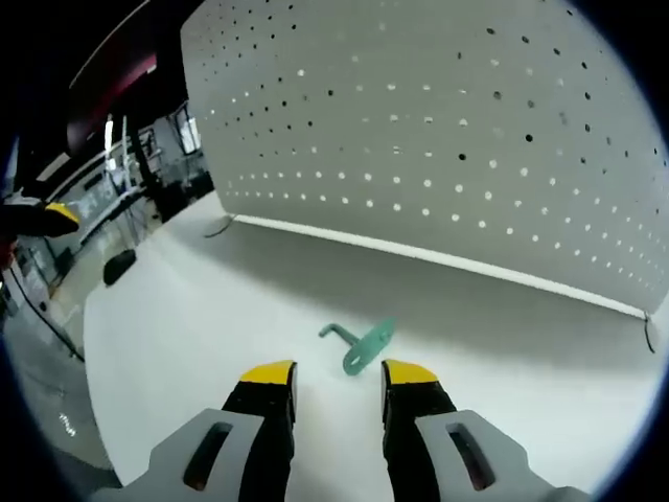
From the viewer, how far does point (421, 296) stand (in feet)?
0.55

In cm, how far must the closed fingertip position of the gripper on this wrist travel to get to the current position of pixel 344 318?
3.9

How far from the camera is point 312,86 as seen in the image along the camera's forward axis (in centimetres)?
14.5

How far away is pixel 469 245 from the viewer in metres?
0.17

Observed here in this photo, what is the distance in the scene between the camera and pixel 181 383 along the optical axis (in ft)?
0.41

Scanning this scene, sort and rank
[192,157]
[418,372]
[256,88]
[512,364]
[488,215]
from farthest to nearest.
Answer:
[192,157]
[256,88]
[488,215]
[512,364]
[418,372]

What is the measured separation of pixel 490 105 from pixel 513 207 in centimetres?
7.9

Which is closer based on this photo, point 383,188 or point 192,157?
point 383,188

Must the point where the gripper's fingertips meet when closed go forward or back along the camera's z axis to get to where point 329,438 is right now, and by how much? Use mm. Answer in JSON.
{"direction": "back", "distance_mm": 31}

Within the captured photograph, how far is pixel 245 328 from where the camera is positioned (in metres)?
0.17

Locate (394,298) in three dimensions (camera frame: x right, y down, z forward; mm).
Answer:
(45, 32, 172)

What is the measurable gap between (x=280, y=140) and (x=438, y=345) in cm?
23.0

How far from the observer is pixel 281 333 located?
16.1 cm

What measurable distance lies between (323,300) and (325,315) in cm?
1.6

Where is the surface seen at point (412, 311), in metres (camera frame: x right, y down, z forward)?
(0.056, 0.040, 0.160)

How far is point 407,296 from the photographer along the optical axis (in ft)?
0.56

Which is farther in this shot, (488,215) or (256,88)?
(256,88)

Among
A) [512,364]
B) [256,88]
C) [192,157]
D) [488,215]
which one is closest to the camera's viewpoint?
[512,364]

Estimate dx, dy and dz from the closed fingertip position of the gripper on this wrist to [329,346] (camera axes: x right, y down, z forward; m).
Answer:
(-0.018, 0.006, 0.020)

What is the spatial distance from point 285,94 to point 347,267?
178mm

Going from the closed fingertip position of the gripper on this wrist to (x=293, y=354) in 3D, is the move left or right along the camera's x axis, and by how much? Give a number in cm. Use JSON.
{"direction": "left", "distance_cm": 4.4}

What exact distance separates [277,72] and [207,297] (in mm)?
236

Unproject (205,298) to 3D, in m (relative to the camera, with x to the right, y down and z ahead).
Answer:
(-0.141, 0.042, 0.202)

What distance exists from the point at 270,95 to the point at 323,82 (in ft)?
0.21

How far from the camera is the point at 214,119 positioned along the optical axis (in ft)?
0.71

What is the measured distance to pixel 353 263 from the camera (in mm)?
213

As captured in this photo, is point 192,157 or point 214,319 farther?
point 192,157
